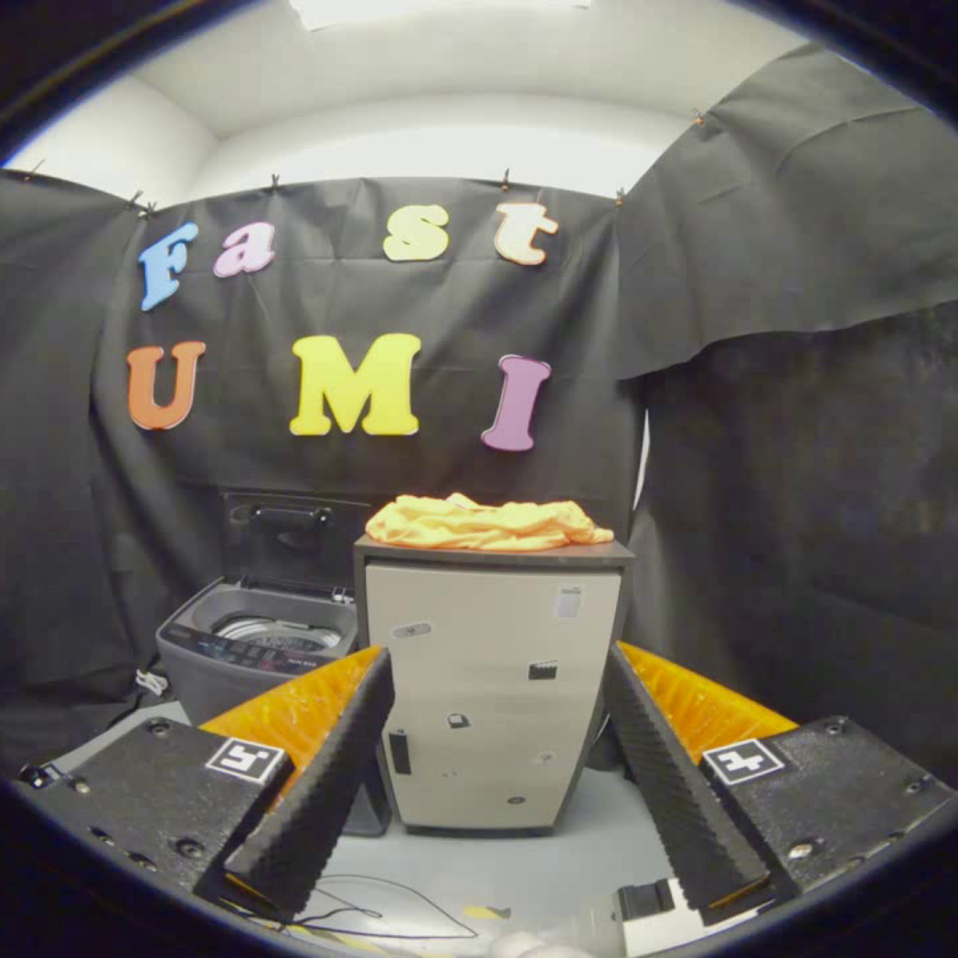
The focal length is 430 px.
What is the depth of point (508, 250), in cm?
107.0
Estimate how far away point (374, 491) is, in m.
1.134
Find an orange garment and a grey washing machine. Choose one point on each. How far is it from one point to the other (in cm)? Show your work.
Orange garment: pixel (426, 523), depth ≈ 59.7 cm
Grey washing machine: pixel (266, 623), depth ≈ 79.2 cm
Offset across the image ≈ 50.8 cm
Depth offset = 79.2 - 59.7 = 19.5 cm
Distance = sqrt(offset across the image^2 + depth offset^2) = sqrt(50.8^2 + 19.5^2) = 54.4 cm
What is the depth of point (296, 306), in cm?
101.0
